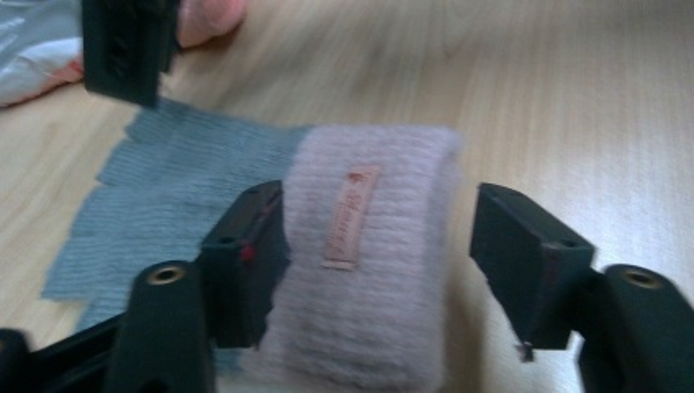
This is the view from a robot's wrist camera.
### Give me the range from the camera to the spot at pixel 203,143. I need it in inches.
about 6.4 in

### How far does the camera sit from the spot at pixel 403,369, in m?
about 0.099 m

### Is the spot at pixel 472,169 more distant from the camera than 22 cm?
no

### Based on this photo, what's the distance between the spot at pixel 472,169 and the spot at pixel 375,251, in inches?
about 2.2 in

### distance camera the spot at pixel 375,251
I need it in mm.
about 114 mm

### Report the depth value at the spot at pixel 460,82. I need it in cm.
about 16.3 cm

